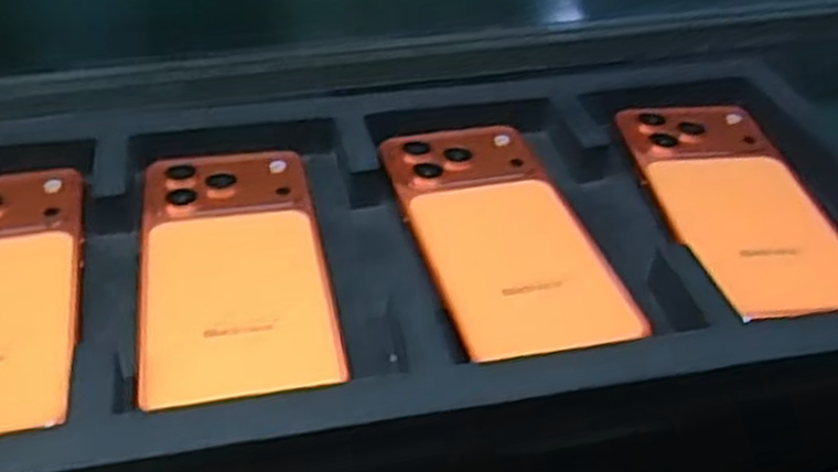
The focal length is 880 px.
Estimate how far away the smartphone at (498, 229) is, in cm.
39.5
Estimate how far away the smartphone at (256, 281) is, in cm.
37.3
